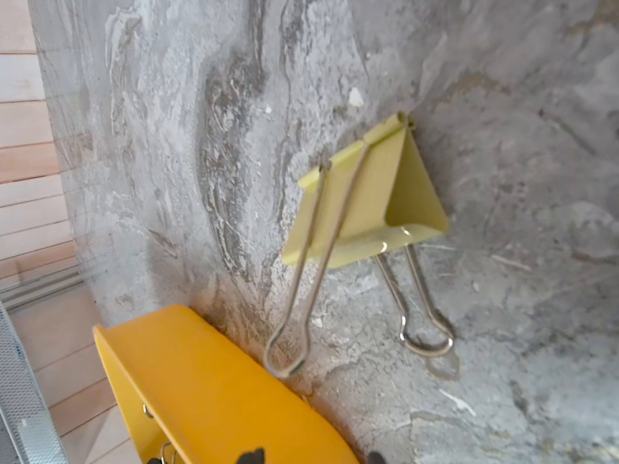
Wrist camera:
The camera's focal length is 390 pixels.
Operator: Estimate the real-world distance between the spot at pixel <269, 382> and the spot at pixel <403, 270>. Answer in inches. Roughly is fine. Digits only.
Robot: 5
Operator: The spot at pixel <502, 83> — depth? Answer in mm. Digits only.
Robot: 90
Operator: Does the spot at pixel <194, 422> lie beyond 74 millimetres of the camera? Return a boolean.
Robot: true
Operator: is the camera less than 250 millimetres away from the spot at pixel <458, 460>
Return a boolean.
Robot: true
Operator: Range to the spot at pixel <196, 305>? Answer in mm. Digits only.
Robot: 299
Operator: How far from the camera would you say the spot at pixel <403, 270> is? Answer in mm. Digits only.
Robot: 129
